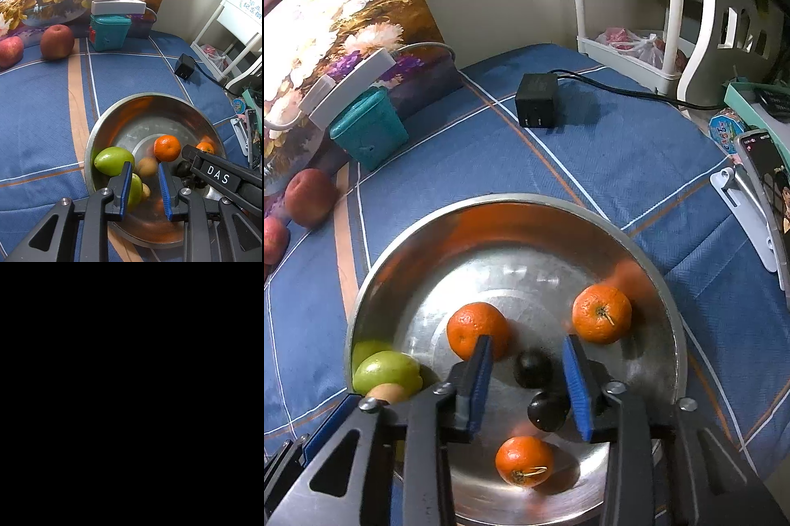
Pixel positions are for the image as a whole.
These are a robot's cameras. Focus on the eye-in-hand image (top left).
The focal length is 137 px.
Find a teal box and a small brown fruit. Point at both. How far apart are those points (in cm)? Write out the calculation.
Teal box: at (109, 31), depth ≈ 22.4 cm
Small brown fruit: at (147, 166), depth ≈ 18.6 cm
Offset across the image ≈ 26.6 cm
Depth offset = 22.4 − 18.6 = 3.8 cm
Straight-line distance = √(offset across the image² + depth offset²) = √(26.6² + 3.8²) = 26.9 cm
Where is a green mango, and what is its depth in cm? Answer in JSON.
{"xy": [113, 160], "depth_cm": 14.5}
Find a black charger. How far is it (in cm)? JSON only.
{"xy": [183, 69], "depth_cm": 29.5}
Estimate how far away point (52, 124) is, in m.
0.168
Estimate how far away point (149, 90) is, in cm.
26.1
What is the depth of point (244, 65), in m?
0.559
